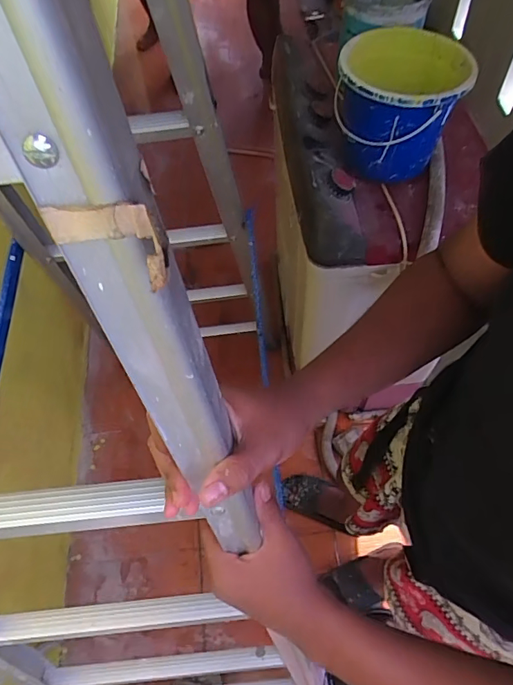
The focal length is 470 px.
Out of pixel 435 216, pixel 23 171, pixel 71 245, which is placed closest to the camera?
pixel 23 171

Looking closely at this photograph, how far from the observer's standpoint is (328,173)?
92.6 centimetres

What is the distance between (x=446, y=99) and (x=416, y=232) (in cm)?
22.2

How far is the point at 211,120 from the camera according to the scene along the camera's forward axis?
0.627m

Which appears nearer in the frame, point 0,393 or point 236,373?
point 0,393

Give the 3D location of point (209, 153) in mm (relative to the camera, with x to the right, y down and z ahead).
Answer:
(-71, -283, 706)

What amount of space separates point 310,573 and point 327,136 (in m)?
0.876

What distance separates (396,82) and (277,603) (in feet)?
3.024

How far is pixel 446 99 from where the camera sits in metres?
0.759

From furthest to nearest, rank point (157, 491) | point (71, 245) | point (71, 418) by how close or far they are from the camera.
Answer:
point (71, 418) → point (157, 491) → point (71, 245)

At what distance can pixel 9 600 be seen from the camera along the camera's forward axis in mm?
1275

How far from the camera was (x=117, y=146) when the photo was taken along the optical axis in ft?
0.567

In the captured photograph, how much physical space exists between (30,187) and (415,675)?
426mm

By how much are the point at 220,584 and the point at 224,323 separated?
1.132 m

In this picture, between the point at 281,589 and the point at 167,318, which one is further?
the point at 281,589

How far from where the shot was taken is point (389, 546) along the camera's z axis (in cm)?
136.4

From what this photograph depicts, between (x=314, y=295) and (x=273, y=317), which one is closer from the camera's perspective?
(x=314, y=295)

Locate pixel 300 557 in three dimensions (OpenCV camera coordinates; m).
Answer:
(0.039, 0.190, 0.416)

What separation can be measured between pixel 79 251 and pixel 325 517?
4.488 feet

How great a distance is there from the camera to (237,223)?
90.5 cm

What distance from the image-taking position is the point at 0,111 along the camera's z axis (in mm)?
160

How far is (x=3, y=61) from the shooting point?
149 mm

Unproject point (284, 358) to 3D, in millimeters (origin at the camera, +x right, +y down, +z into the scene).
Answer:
(114, 63, 1920)
